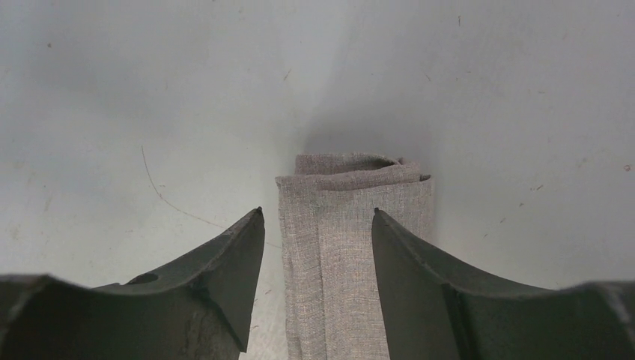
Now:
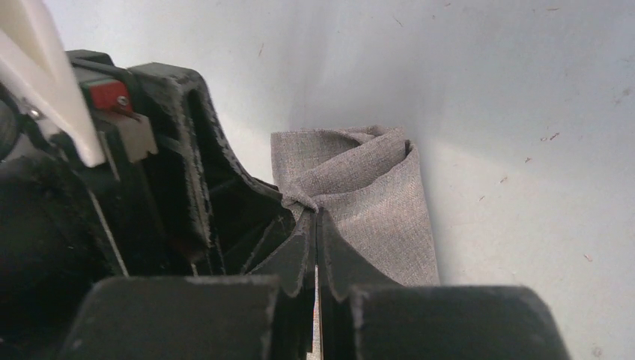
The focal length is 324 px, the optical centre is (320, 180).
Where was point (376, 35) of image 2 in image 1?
[406, 84]
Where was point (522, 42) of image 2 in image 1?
[520, 111]
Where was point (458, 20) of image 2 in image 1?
[475, 85]
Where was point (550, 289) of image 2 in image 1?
hidden
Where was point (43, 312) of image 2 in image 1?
moved
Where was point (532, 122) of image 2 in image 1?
[525, 174]
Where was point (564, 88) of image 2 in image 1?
[546, 150]
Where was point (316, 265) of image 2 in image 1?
on the gripper
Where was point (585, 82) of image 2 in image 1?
[560, 149]
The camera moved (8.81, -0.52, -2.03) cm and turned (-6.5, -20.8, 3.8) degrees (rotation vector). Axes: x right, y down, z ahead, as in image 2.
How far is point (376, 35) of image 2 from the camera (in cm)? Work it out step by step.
Match in image 1: (406, 84)
Lens distortion: small
Corrected for the turn = (406, 84) rotated by (6.5, 20.8, -3.8) degrees = (551, 8)
Parallax in x = 551 − 376 = 175 px
Pixels from centre = 551 − 320 = 231 px
Depth = (focal length × move right − pixels from centre × move ahead) / parallax = (324 × 8.81 − 231 × (-2.03)) / 175 = (2854.44 − (-468.93)) / 175 = 3323.37 / 175 = 19.0 cm
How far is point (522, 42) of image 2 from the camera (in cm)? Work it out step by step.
Match in image 1: (520, 111)
Lens distortion: small
Corrected for the turn = (520, 111) rotated by (6.5, 20.8, -3.8) degrees = (748, 10)
Parallax in x = 748 − 522 = 226 px
Pixels from centre = 748 − 320 = 428 px
Depth = (focal length × move right − pixels from centre × move ahead) / parallax = (324 × 8.81 − 428 × (-2.03)) / 226 = (2854.44 − (-868.84)) / 226 = 3723.28 / 226 = 16.5 cm
